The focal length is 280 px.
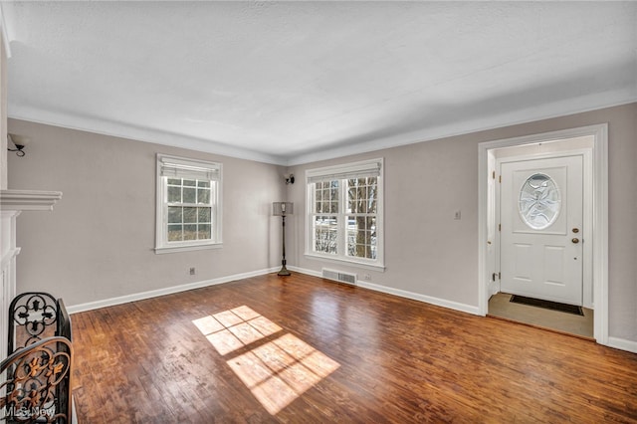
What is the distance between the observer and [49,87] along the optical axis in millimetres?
2768

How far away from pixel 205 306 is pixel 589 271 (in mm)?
5282

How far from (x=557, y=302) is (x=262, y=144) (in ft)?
17.0

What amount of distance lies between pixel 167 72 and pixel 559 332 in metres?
4.70

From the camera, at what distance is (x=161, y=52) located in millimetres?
2152

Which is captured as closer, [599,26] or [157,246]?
[599,26]

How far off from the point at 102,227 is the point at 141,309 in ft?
4.04

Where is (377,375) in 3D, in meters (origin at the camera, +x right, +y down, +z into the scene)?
(0.47, 1.31, 2.27)

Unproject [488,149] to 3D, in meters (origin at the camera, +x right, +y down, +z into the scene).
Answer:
(2.14, -0.78, 3.56)

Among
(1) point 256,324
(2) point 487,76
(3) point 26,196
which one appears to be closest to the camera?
(3) point 26,196

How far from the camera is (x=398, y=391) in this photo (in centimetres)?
207

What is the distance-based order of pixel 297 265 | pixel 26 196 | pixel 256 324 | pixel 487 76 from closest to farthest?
pixel 26 196 → pixel 487 76 → pixel 256 324 → pixel 297 265

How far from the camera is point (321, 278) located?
5.48m

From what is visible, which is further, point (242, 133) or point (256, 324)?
point (242, 133)

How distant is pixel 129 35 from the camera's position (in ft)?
6.42

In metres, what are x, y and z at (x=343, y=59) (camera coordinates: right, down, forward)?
(0.20, -1.20, 2.23)

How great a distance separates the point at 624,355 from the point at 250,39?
4.19 meters

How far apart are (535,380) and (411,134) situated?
3187 mm

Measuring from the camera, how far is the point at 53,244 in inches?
137

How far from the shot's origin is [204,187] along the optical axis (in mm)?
4965

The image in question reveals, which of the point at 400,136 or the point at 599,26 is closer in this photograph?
the point at 599,26

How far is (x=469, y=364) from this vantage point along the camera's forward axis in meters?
2.42

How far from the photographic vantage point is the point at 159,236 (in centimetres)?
434
